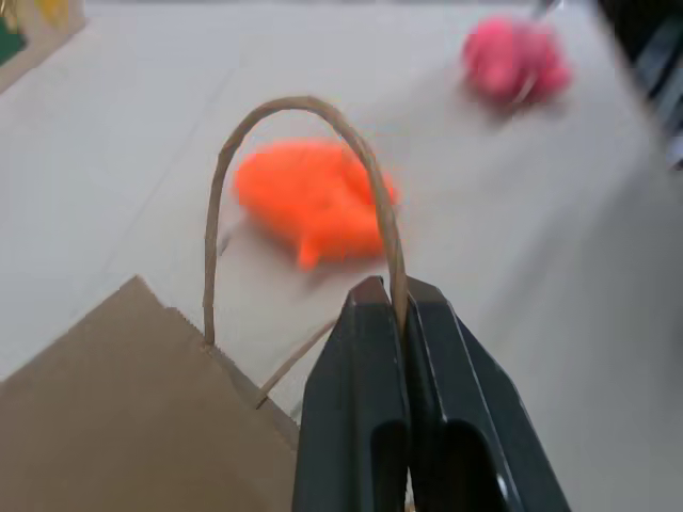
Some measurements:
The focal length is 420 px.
Range to point [535, 235]? No need to be exact. 30 cm.
Range to the pink plush toy at pixel [512, 59]? No need to be exact. 36 cm.
Range to point [486, 395]? No need to be exact. 6 cm.
Range to point [428, 305]? No need to be exact. 7 cm.
Range to point [151, 214]? No need to be exact. 34 cm.
